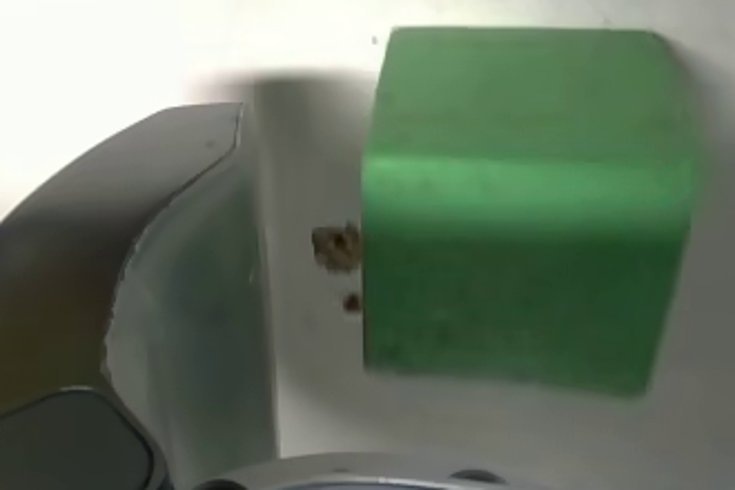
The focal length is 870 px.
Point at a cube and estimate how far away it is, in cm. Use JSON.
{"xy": [533, 208], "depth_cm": 10.7}
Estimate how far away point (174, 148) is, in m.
0.109
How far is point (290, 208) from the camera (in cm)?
16.8
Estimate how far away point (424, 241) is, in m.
0.114
